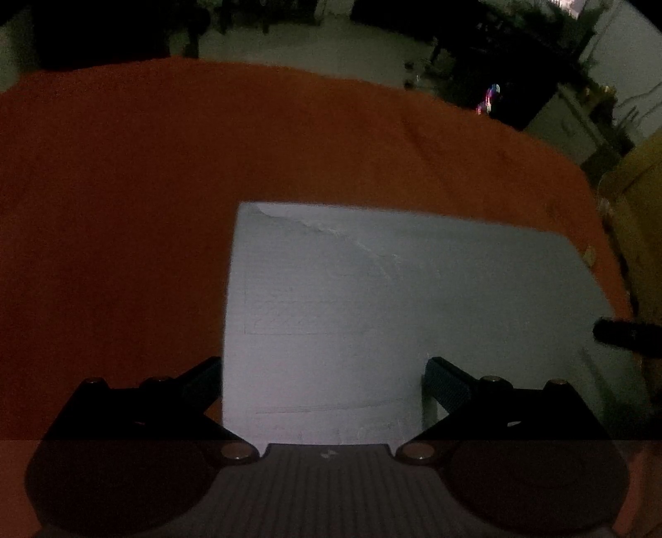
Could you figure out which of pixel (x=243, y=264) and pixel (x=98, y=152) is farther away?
Pixel (x=98, y=152).
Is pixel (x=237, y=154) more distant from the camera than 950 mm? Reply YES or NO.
NO.
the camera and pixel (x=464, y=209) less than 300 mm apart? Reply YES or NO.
NO.
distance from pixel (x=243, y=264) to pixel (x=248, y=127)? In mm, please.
Approximately 361 mm.
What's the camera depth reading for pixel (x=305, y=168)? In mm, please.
Approximately 401 mm.
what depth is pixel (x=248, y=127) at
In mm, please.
Approximately 416 mm.
